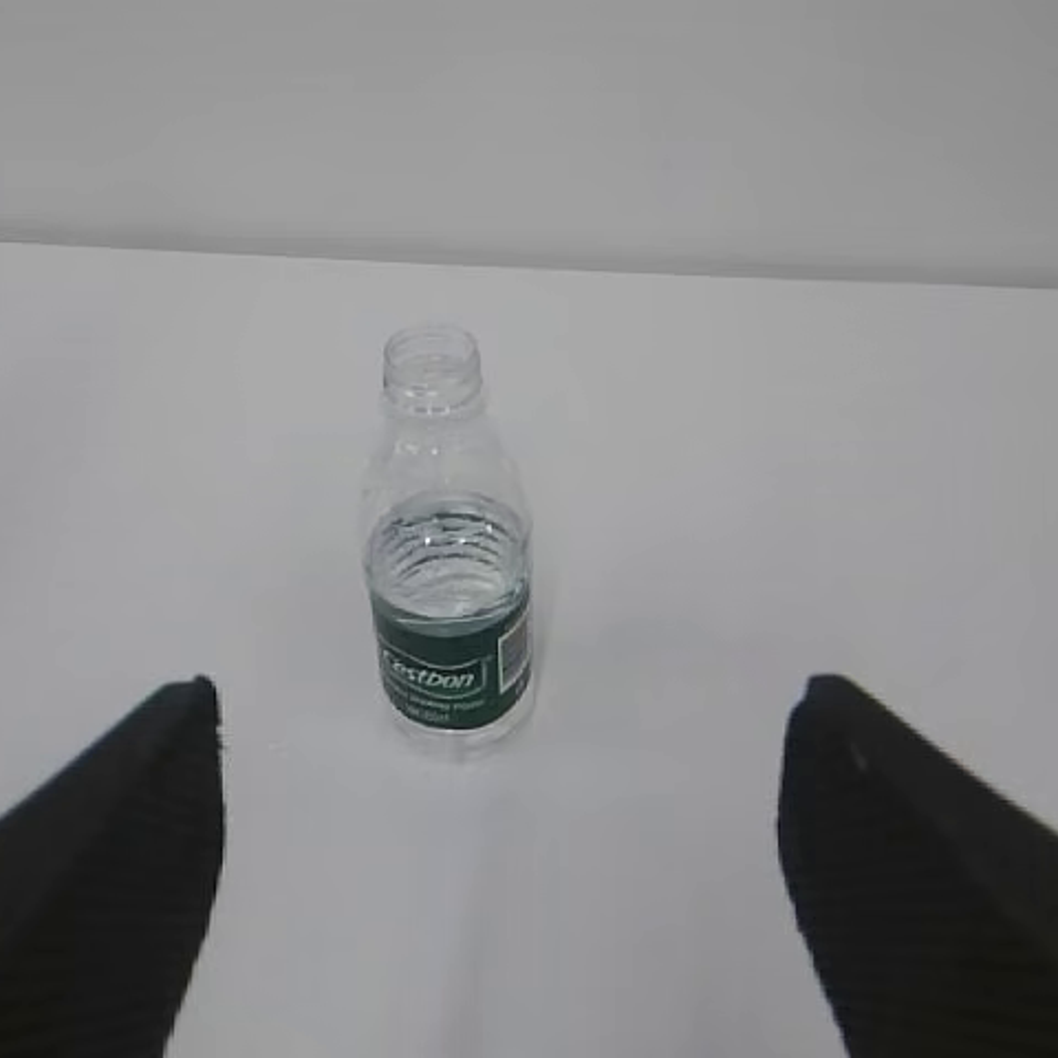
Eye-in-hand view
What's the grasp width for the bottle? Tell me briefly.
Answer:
In reality, the bottle is 0.057 m wide.
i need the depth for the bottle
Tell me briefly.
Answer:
The bottle lies at roughly 0.351 m from the camera.
